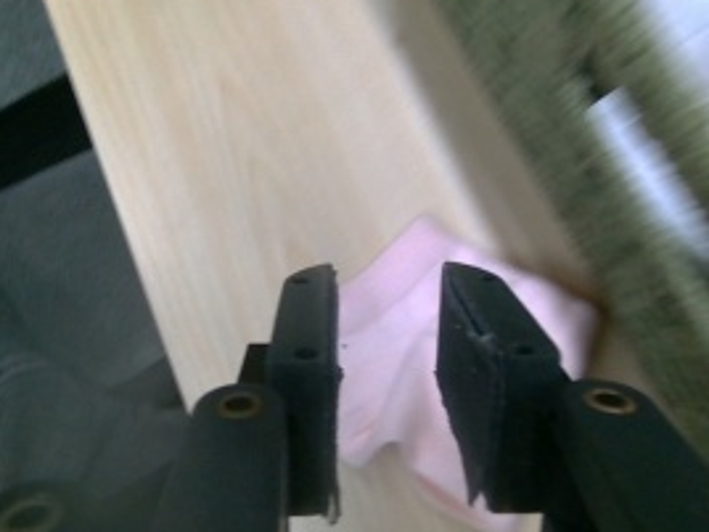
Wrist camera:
Where in the image do you see the pink cloth, and how far from the camera (in millimeters)?
Answer:
(400, 369), 229 mm
Hey, which is nearer the camera, the surface at (27, 183) or the surface at (437, 398)?
Answer:
Looks like the surface at (437, 398).
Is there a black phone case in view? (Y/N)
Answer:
N.
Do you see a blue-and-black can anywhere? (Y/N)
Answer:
N.
Give me the range from the camera to the surface at (247, 133). Report lengths in millimeters.
Answer:
The camera is 258 mm from the surface at (247, 133).
